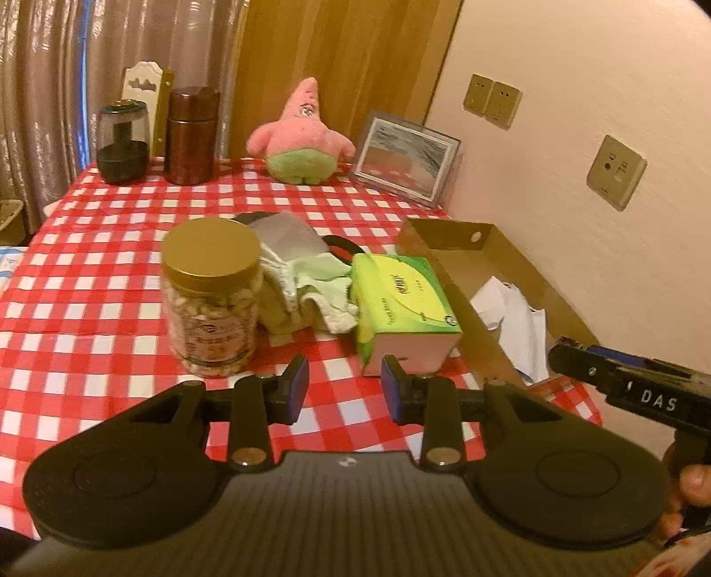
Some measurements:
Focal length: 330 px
How far does the tissue box seen at column 402, row 306 sit from the spot at column 119, row 120?
=> approximately 625mm
How far does the spot at column 477, row 32 sit from the checked table seen at column 89, row 284?
=> approximately 924mm
How far does the spot at column 342, row 61 sit from the spot at column 540, row 78?
=> approximately 449mm
How far does the spot at column 118, row 270 sit from the spot at column 378, row 161?
=> approximately 584mm
